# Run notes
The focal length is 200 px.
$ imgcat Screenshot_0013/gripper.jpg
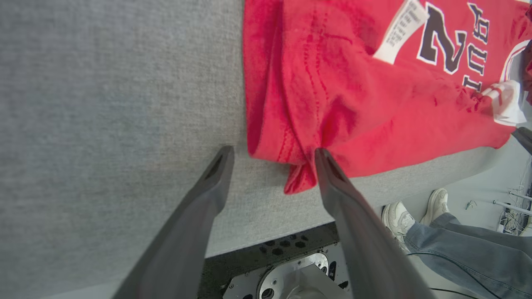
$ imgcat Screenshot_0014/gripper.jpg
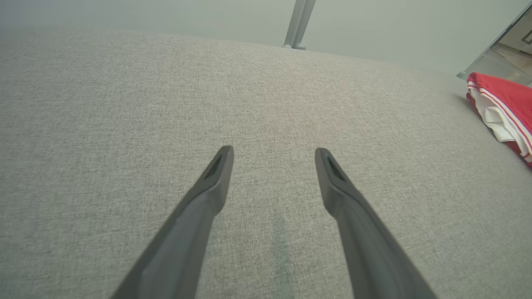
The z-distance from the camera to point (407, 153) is 22 centimetres.
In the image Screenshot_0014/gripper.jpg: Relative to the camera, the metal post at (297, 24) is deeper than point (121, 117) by 44 centimetres.
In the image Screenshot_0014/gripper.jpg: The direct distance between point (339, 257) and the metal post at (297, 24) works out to 64 centimetres.
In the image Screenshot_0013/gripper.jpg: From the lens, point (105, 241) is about 9 centimetres away.
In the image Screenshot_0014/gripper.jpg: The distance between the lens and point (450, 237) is 17 centimetres.
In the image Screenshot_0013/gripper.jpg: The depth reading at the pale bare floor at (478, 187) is 126 centimetres.
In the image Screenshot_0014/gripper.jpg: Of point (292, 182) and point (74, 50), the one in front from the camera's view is point (292, 182).
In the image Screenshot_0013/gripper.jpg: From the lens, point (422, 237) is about 68 centimetres away.
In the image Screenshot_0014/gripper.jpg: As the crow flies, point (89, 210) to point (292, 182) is 14 centimetres.
